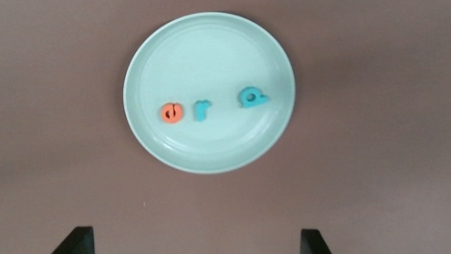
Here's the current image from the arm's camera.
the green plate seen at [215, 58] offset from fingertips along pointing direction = 0.264 metres
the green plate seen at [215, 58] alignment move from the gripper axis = right 0.003 metres, then up 0.088 metres
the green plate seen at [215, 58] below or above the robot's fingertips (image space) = above
